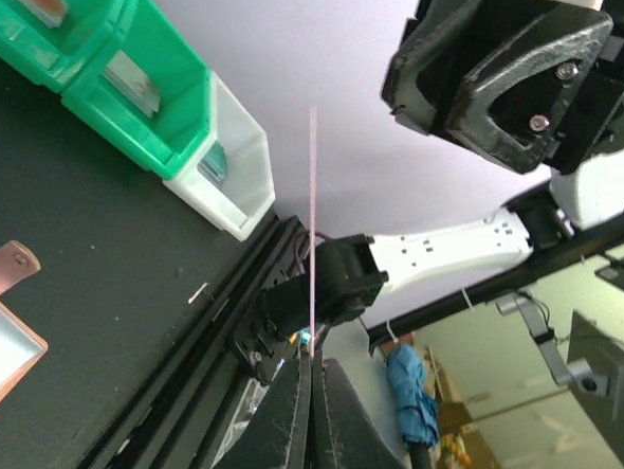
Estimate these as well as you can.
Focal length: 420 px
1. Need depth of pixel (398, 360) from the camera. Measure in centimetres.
85.2
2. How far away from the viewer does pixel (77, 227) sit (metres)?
0.319
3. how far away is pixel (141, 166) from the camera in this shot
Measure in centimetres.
41.8
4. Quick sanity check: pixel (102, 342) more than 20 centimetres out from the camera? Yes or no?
Yes
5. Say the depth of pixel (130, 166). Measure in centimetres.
41.2
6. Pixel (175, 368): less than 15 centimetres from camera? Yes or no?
No
